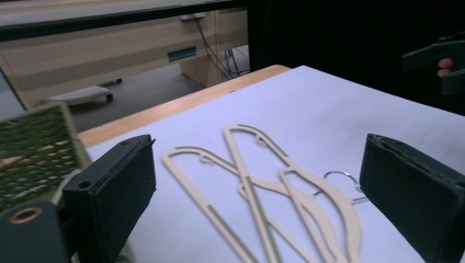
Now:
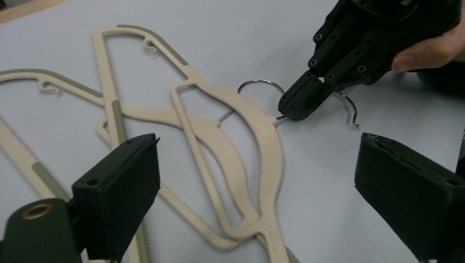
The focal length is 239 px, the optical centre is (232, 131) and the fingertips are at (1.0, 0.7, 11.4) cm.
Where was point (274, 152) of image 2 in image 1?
[353, 221]
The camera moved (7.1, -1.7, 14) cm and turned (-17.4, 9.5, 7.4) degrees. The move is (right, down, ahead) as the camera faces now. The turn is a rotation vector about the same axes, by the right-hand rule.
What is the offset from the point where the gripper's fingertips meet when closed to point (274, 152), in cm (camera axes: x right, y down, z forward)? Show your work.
Same point in image 1: (353, 221)
Lens distortion: small
With the camera's turn undone = (353, 221) rotated by (17.4, -9.5, -7.4) degrees = (307, 130)
Disparity in x = 307 - 274 = 33 px
Pixels from centre = 307 - 232 = 75 px
Depth = (focal length · move right - pixels from centre · move ahead) / disparity = (239 · 7.1 - 75 · 14) / 33 = (1696.9 - 1050) / 33 = 646.9 / 33 = 19.6 cm
Right of the camera = (x - centre x) · depth / focal length = (274 - 232) · 19.6 / 239 = 3.4 cm
Down from the camera = (y - centre y) · depth / focal length = (152 - 131) · 19.6 / 239 = 1.7 cm
Offset = (right, down, depth) - fingertips = (3.4, 1.7, 19.6) - (1.0, 0.7, 11.4) = (2.4, 1.0, 8.2) cm
Would the fingertips close on that exact spot? no
